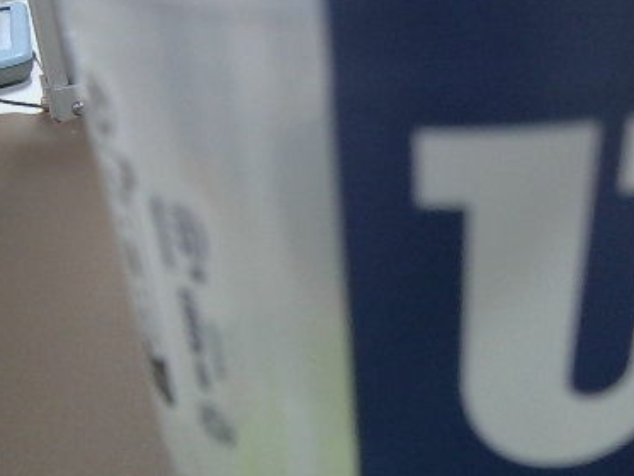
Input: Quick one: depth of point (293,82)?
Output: Around 5.1 in.
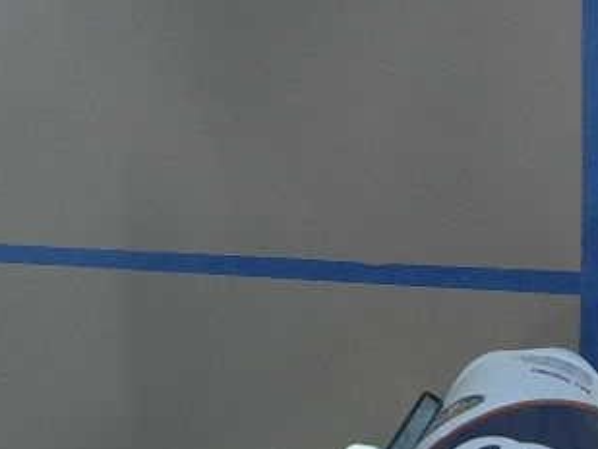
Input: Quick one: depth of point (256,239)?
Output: Around 17.1 in.
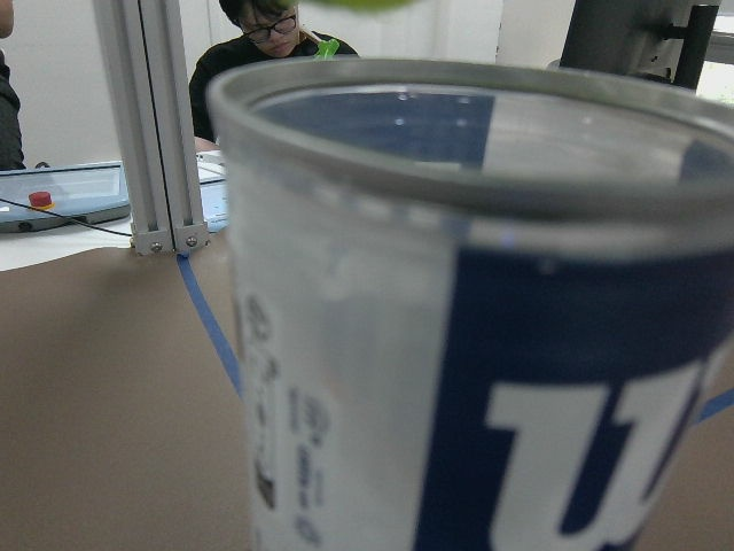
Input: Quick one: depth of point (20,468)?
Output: Around 11.4 in.
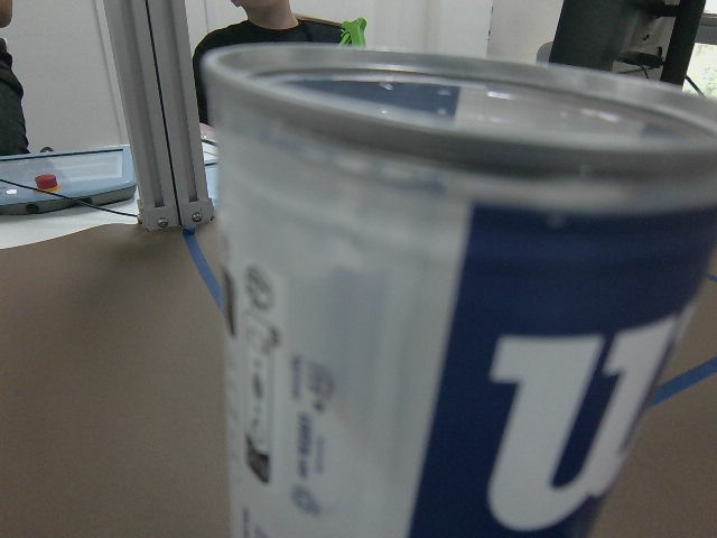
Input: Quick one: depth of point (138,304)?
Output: Around 15.9 in.
